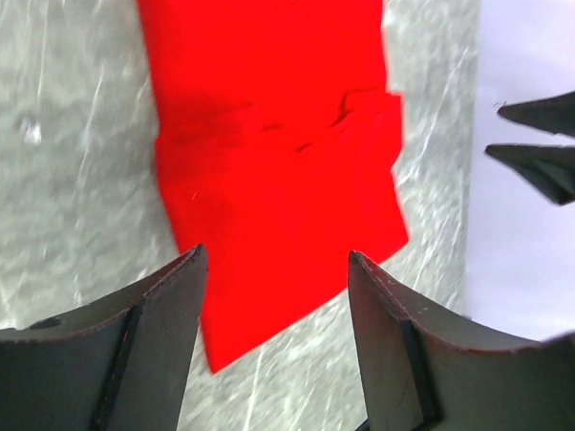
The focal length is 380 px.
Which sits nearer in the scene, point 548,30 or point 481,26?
point 548,30

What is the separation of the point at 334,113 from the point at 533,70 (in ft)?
1.30

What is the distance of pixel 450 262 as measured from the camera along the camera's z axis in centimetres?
62.2

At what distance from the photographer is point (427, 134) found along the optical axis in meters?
0.50

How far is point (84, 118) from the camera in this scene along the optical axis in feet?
0.74

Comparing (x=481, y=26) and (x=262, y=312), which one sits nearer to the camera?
(x=262, y=312)

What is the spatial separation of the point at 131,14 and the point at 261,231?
0.17 meters

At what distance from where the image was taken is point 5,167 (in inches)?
7.98

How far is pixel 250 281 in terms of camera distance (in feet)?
0.99

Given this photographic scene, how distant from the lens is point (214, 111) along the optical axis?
27.0cm

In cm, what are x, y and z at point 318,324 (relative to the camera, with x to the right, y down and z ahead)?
(3.4, 11.9, 40.8)

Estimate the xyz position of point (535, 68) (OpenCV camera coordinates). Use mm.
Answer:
(366, -217, 541)

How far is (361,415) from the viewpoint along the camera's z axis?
502 millimetres

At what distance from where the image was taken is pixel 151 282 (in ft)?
0.35

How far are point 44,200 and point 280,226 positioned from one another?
0.17 meters

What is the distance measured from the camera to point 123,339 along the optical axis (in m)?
0.08

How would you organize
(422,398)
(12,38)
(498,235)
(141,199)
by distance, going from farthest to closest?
(498,235) > (141,199) > (12,38) > (422,398)

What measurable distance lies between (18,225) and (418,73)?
0.45m

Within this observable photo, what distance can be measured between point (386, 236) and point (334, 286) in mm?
109

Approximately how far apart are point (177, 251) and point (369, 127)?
0.23 m

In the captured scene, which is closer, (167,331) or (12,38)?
(167,331)

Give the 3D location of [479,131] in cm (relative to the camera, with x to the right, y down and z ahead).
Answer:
(31.9, -14.0, 61.4)

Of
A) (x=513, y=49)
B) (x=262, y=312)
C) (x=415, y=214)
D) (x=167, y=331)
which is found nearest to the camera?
(x=167, y=331)
